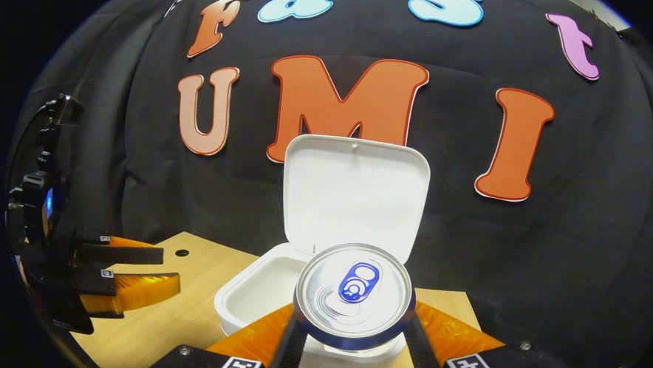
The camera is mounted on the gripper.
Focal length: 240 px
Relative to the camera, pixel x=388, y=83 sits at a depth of 418mm.
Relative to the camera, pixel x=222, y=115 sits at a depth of 578mm.
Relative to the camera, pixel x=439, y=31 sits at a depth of 348mm.
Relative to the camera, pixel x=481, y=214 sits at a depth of 456mm.
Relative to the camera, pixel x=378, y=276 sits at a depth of 117mm.
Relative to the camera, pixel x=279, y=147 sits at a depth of 544mm.
